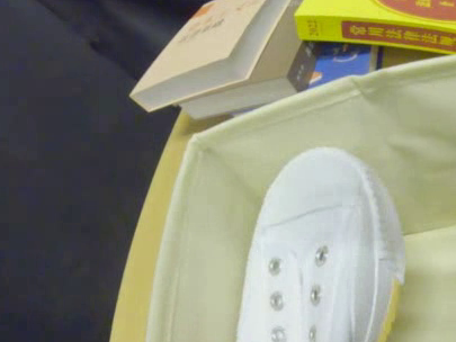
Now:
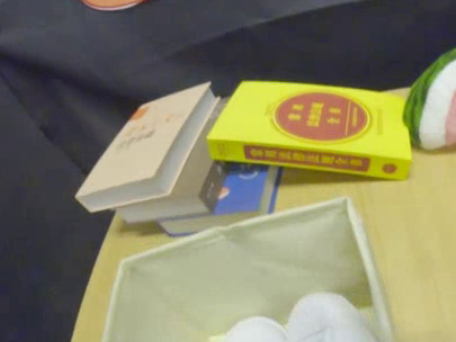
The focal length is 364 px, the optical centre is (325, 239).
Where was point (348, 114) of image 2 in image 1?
out of view
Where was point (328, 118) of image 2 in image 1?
[439, 1]
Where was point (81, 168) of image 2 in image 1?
[135, 74]
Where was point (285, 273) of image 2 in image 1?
[435, 156]
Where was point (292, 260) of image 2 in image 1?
[451, 137]
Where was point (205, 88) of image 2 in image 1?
out of view
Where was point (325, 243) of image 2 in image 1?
out of view
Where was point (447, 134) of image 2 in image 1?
out of view
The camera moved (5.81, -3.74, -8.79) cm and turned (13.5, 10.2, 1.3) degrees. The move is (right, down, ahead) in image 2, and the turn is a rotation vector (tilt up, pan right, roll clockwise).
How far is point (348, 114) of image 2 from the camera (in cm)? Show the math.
In image 1: out of view, so can't triangulate
Estimated depth ≈ 48.6 cm
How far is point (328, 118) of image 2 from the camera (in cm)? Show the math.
In image 1: (439, 1)
Lens distortion: too large to triangulate
Estimated depth ≈ 47.6 cm
